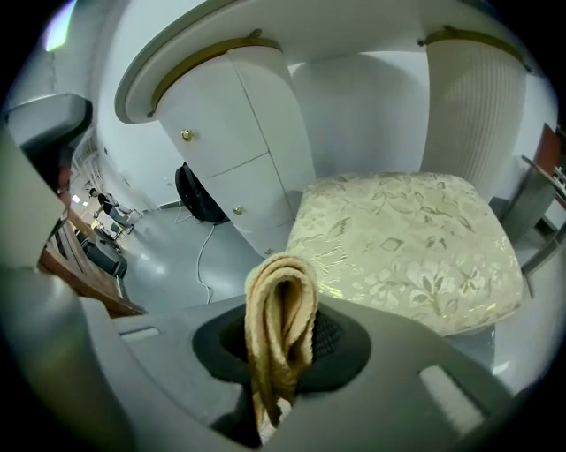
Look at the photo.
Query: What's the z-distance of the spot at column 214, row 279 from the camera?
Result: Approximately 27.5 inches.
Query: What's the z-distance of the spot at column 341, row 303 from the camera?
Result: Approximately 3.0 inches.
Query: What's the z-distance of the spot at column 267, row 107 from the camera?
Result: Approximately 8.5 inches.
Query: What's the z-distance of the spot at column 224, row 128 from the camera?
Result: Approximately 8.4 inches.
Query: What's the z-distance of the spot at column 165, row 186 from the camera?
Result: Approximately 54.0 inches.
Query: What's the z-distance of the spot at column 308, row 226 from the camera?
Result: Approximately 6.7 inches.
